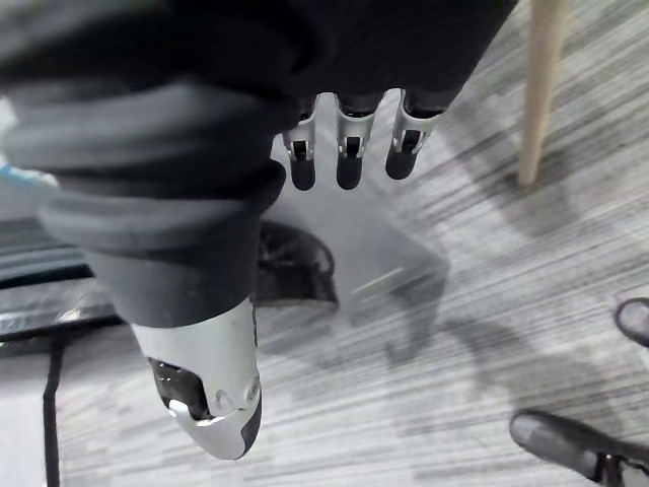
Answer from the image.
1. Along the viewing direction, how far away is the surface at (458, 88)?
~3.4 in
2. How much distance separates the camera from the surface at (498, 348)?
~20.3 in
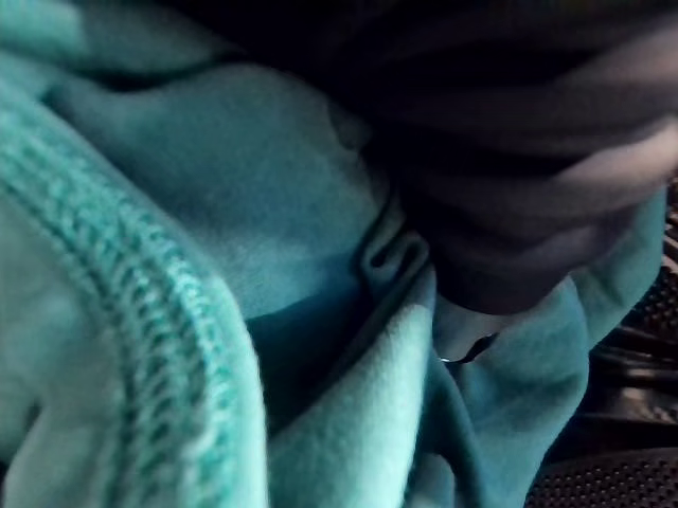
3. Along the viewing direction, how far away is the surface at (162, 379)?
~2.8 in
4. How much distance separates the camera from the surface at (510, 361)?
~4.2 in
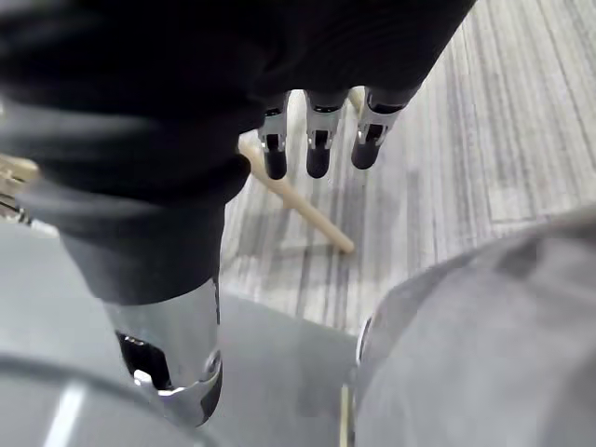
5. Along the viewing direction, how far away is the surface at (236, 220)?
~37.6 in
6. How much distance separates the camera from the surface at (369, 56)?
~2.8 in
